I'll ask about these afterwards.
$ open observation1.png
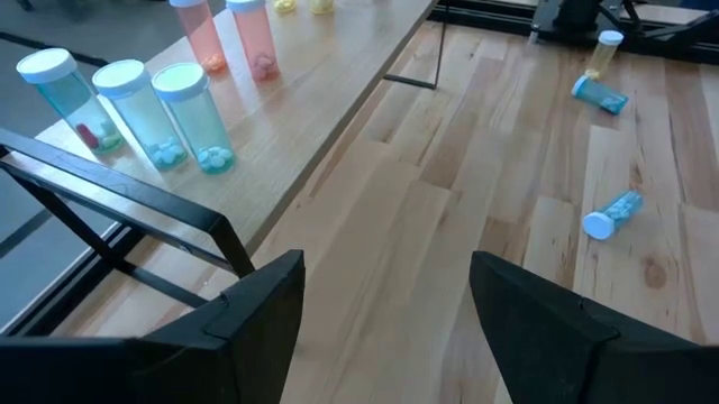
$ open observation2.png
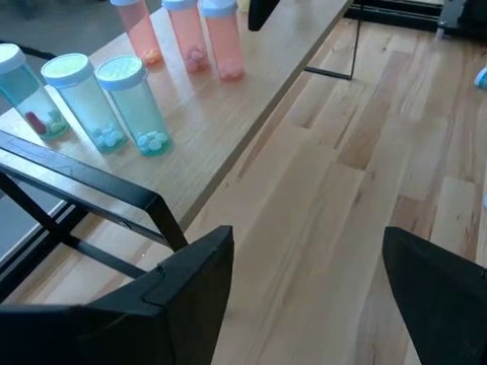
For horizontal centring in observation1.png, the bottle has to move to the right.
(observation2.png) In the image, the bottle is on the left.
